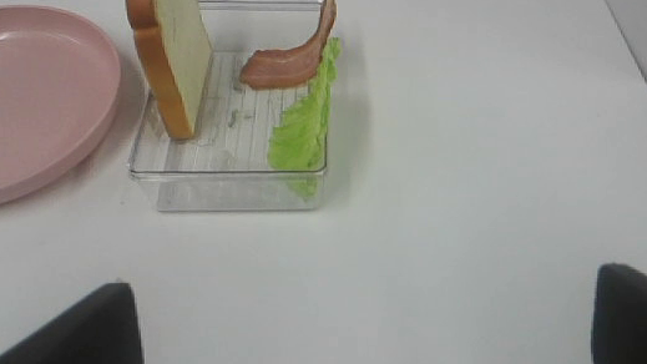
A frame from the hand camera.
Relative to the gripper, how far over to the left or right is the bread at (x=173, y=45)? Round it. Left by 12cm.
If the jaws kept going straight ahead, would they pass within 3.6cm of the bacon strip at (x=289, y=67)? No.
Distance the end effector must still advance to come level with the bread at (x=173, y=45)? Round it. ~34cm.
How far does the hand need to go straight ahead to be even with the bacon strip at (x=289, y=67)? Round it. ~43cm.
